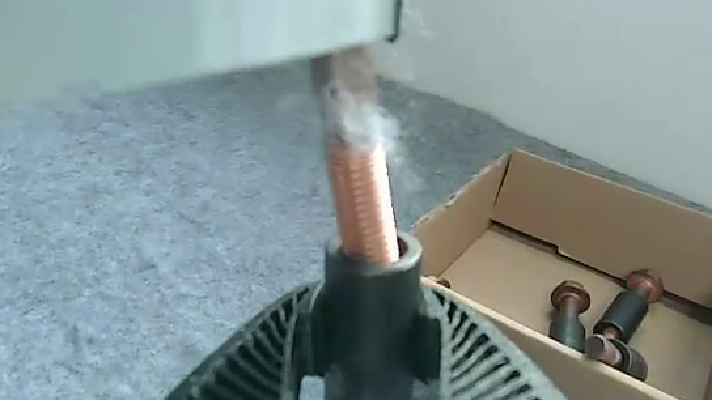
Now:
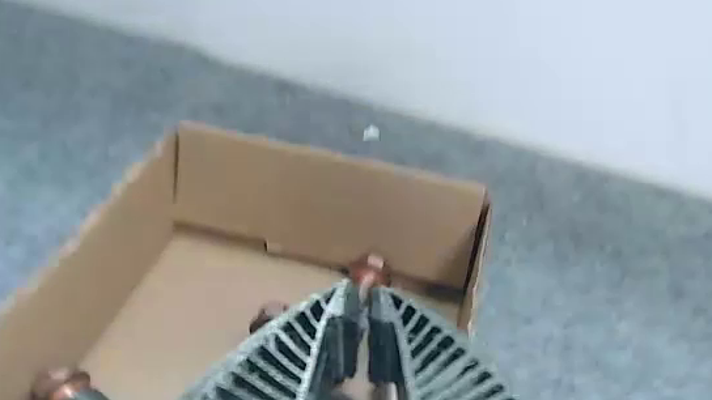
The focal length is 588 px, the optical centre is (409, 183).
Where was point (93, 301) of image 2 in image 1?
[447, 249]
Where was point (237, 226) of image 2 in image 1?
[538, 232]
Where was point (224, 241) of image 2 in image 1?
[524, 242]
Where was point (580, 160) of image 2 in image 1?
out of view
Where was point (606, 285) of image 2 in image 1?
out of view
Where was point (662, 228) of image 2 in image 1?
out of view
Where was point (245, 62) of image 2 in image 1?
[533, 132]
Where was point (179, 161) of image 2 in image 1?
[507, 175]
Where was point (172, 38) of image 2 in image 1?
[479, 108]
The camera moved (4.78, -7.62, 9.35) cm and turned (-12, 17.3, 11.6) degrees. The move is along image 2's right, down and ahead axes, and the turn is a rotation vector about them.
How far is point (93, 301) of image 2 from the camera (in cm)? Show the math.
Same point in image 1: (447, 249)
Lens distortion: small
With the camera's turn undone = (447, 249) rotated by (12, -17.3, -11.6) degrees = (268, 135)
Shift in x = 268 - 93 = 175 px
Pixels from centre = 268 - 409 = -141 px
Depth = (focal length · move right - pixels from centre · move ahead) / shift = (588 · 4.78 - (-141) · 9.35) / 175 = (2810.64 - (-1318.35)) / 175 = 4128.99 / 175 = 23.6 cm
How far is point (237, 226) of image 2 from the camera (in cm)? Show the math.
Same point in image 1: (538, 232)
Lens distortion: small
With the camera's turn undone = (538, 232) rotated by (12, -17.3, -11.6) degrees = (354, 100)
Shift in y = 100 - 226 = -126 px
Pixels from centre = 100 - 183 = -83 px
Depth = (focal length · move down - pixels from centre · move ahead) / shift = (588 · (-7.62) - (-83) · 9.35) / (-126) = (-4480.56 - (-776.05)) / (-126) = -3704.51 / (-126) = 29.4 cm
